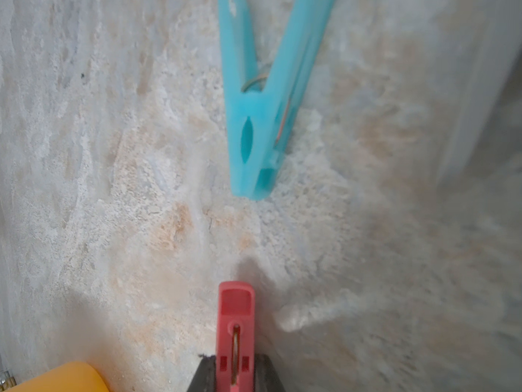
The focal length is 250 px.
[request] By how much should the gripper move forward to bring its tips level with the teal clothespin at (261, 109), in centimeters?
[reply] 1.0 centimeters
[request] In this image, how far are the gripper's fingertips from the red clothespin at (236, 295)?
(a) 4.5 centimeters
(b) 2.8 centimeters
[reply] b
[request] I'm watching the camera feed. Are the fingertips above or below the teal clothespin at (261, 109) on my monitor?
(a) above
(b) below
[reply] b
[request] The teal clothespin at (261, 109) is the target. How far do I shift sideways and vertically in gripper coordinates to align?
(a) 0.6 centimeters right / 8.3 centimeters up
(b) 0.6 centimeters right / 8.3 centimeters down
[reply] a
